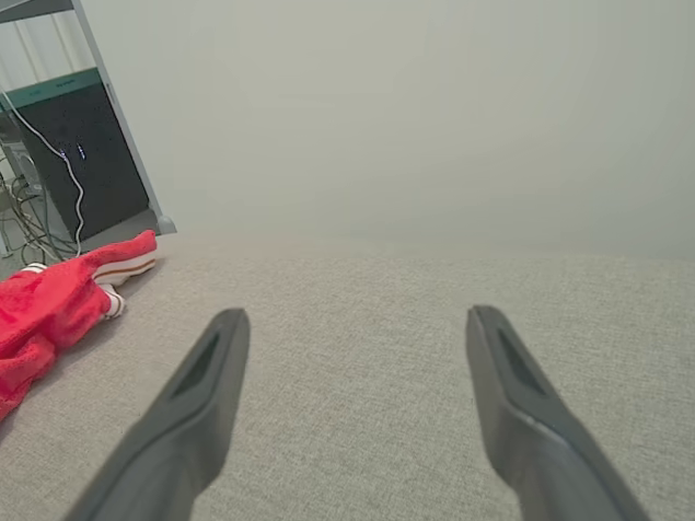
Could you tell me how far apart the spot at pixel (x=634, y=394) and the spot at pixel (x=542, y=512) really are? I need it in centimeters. 20.5 centimetres
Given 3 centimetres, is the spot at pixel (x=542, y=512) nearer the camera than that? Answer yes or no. No
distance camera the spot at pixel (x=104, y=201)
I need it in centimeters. 192.3 centimetres
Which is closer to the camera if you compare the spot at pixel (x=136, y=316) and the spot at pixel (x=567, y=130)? The spot at pixel (x=136, y=316)
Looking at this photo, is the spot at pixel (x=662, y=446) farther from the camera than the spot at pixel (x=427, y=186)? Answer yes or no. No
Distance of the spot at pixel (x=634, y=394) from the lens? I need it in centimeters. 24.2 centimetres
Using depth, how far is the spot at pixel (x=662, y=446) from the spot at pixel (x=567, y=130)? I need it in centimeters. 48.3 centimetres
